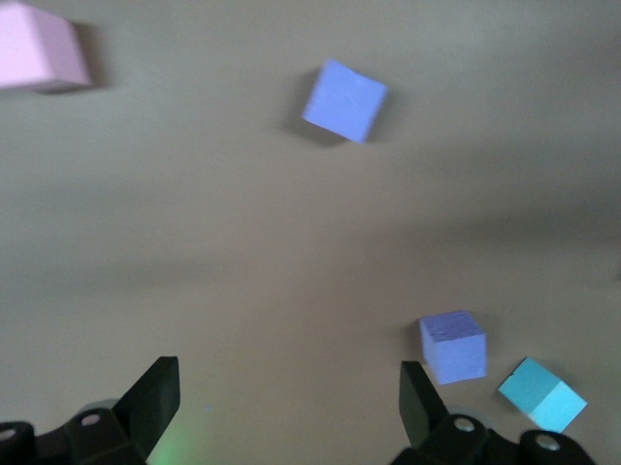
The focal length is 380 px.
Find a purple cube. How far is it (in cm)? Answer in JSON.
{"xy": [345, 101], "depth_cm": 34.7}
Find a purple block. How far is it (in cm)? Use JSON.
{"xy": [453, 339], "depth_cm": 44.0}
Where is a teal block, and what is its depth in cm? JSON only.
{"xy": [541, 396], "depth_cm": 49.0}
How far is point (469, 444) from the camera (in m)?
0.10
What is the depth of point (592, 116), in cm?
41.9
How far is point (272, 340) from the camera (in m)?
0.50
